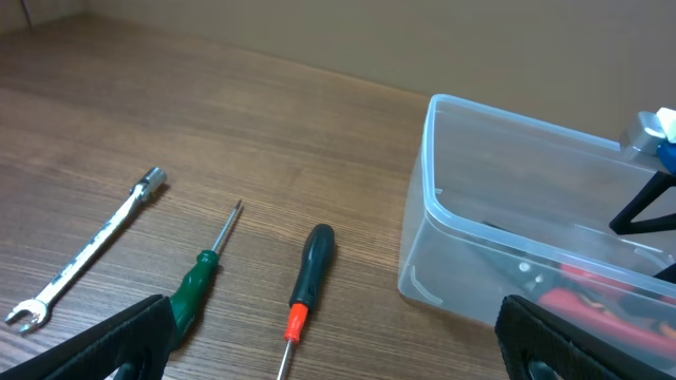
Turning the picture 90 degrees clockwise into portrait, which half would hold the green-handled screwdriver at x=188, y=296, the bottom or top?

top

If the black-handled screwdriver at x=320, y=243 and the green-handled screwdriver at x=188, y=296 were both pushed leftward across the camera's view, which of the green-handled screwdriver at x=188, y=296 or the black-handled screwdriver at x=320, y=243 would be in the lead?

the green-handled screwdriver

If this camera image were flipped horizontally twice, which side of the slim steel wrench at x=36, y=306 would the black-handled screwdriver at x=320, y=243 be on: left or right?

right

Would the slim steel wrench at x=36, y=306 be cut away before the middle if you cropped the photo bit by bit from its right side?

no

